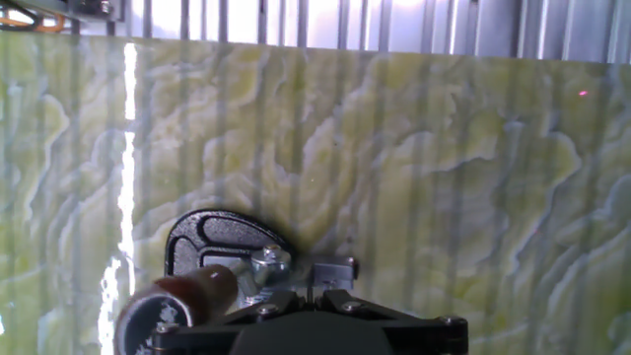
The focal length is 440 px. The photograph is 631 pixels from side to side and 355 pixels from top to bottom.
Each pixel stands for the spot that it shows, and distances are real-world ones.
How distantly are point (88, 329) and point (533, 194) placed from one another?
0.491 meters

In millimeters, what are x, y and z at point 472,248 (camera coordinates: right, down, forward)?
(151, 74, 436)

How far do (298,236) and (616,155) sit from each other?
30.9 cm

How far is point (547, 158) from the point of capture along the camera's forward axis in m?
0.418

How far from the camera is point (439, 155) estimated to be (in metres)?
0.431

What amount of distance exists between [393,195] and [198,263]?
8.23 inches

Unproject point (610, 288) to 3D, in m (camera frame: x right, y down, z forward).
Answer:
(0.277, 0.109, 0.423)

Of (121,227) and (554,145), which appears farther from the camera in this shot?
(121,227)

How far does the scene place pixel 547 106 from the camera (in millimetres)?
414

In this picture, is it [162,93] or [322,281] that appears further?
[162,93]

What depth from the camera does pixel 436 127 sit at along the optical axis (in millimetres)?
428

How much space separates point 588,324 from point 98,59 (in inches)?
21.87

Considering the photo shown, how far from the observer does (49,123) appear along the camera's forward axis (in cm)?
47.8

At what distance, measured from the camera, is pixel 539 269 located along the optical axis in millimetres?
430

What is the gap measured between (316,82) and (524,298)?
291 mm

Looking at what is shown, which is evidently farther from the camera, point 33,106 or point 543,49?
point 33,106

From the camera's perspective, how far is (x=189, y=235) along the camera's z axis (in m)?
0.456

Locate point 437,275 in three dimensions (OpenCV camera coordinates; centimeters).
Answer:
(11.8, 10.2, 44.3)

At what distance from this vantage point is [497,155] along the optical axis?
424 mm

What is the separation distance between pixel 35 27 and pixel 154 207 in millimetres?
225

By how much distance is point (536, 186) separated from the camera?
0.422 meters
